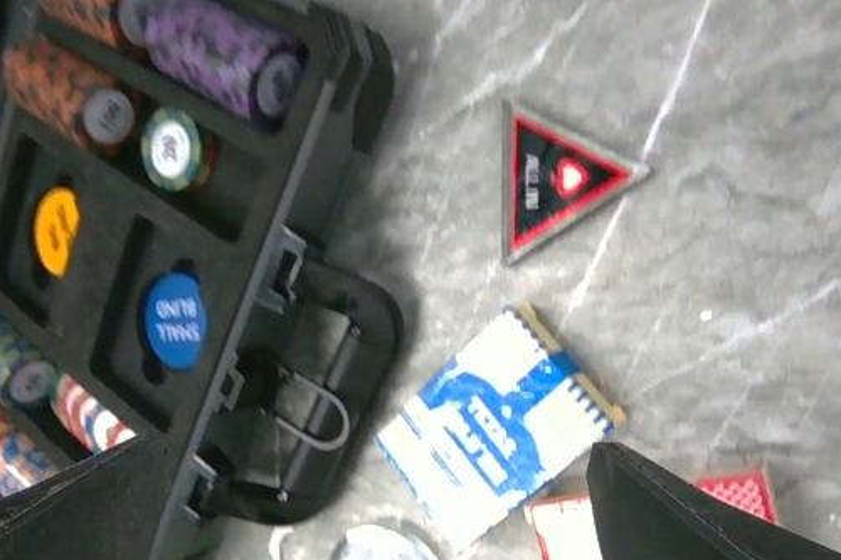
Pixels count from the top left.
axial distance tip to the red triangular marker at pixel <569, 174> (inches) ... 7
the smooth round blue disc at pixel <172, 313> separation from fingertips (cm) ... 26
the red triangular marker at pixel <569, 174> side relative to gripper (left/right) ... right
